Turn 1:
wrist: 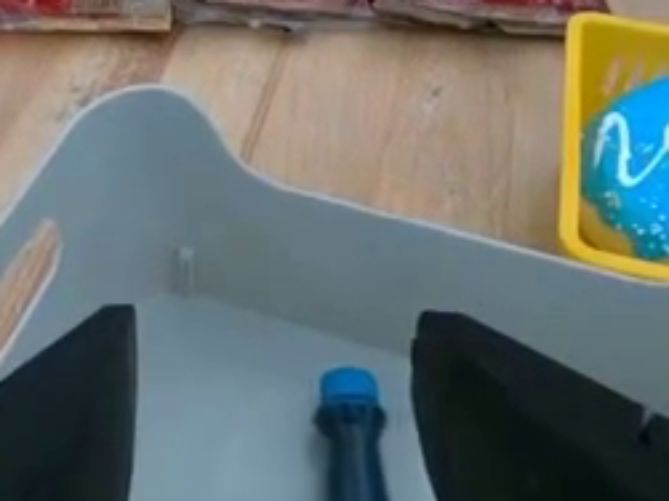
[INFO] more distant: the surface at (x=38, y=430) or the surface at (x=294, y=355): the surface at (x=294, y=355)
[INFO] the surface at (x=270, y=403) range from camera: 25.2 centimeters
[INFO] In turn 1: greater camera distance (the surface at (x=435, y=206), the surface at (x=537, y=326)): the surface at (x=435, y=206)
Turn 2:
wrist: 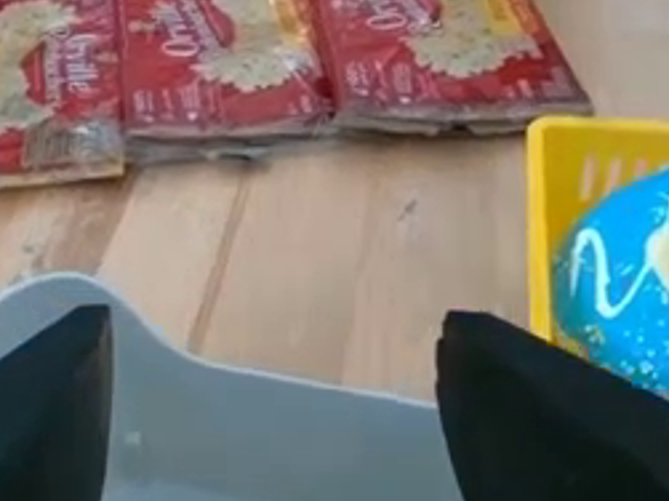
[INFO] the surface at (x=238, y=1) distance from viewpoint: 41.8 centimeters
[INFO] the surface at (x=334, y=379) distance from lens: 27.8 centimeters
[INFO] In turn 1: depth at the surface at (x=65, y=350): 8.7 centimeters
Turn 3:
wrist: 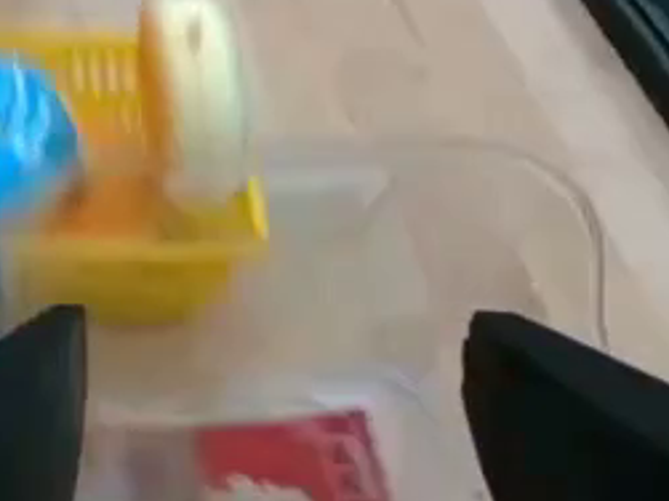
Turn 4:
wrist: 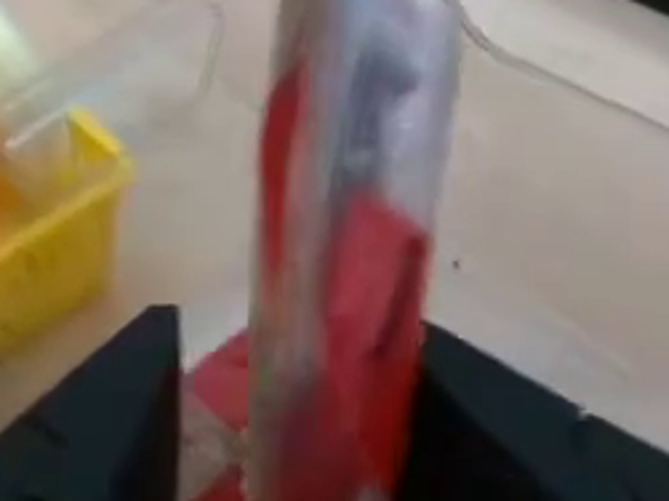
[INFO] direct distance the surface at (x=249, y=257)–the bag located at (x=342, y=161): 22.2 centimeters
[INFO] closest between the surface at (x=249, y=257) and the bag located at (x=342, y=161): the bag located at (x=342, y=161)
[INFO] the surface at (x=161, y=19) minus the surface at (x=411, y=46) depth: 29.9 centimeters
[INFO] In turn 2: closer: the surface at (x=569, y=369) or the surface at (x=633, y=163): the surface at (x=569, y=369)
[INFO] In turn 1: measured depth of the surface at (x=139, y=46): 35.3 centimeters
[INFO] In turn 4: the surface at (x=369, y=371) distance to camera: 8.1 centimeters
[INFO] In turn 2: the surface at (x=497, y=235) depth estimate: 32.3 centimeters
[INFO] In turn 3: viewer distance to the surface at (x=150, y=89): 27.7 centimeters
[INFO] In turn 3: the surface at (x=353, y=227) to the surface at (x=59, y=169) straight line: 13.6 centimeters
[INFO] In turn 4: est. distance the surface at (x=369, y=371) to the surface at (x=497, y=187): 24.6 centimeters
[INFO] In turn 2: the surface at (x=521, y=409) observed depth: 8.8 centimeters
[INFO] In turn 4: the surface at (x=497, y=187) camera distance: 31.9 centimeters
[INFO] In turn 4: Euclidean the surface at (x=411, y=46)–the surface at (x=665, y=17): 33.8 centimeters
